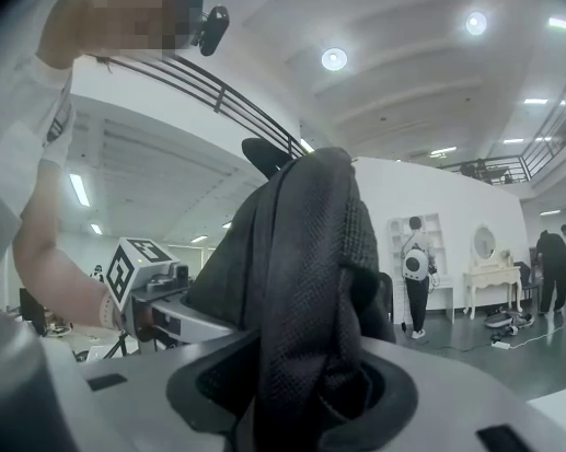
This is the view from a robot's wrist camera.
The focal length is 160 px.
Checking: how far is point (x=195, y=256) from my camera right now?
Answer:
6094 millimetres.
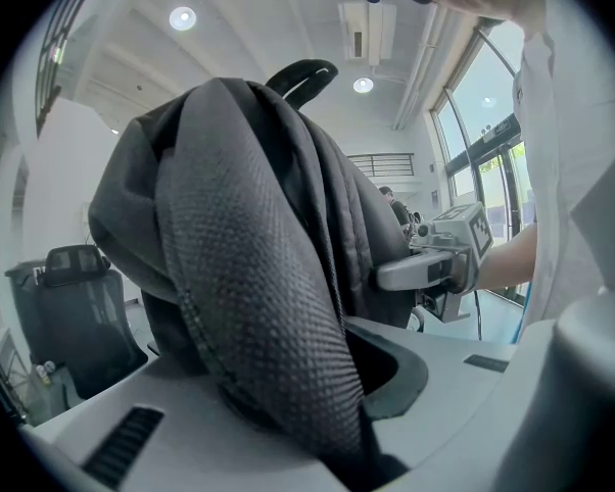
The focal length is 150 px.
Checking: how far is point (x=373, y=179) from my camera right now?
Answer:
4065 millimetres.
